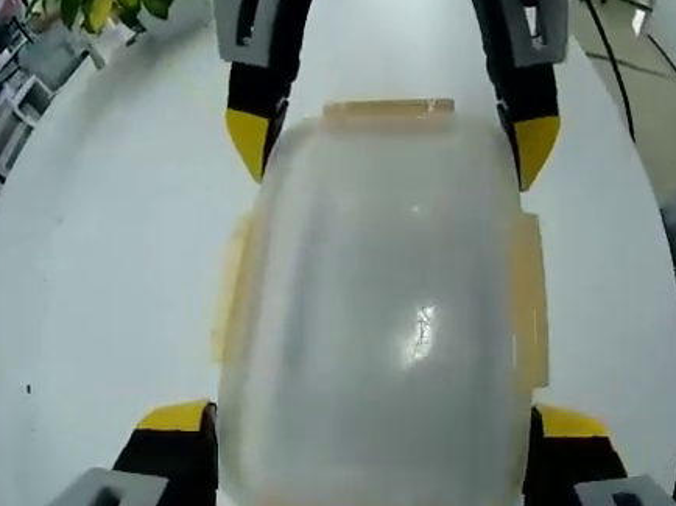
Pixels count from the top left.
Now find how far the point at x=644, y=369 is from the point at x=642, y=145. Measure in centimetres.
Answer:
173.6
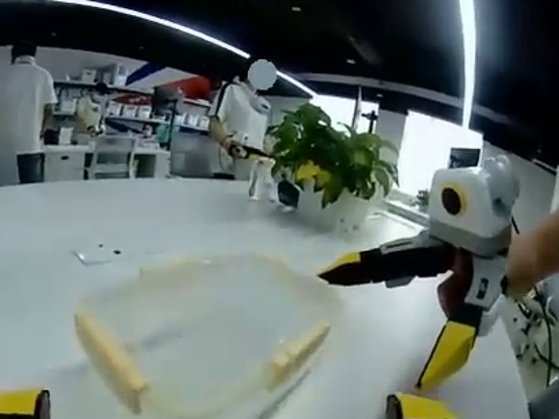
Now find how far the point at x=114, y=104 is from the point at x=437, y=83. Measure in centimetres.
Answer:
572.3
